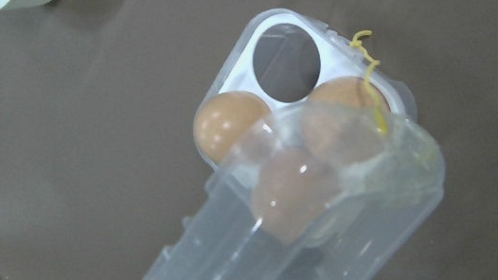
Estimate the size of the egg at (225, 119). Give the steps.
Physical size ≈ 3.9 cm
Endpoints: (199, 146), (251, 94)
Apparent size = sqrt((251 - 199)^2 + (146 - 94)^2) = 74 px
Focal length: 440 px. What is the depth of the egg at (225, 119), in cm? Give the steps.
Depth = focal length * physical size / apparent size = 440 * 3.9 / 74 = 23.2 cm
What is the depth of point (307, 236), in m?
0.186
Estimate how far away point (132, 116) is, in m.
0.335
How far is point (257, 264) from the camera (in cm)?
19.1
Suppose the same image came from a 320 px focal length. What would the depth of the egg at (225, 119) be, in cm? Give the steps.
Depth = focal length * physical size / apparent size = 320 * 3.9 / 74 = 16.9 cm
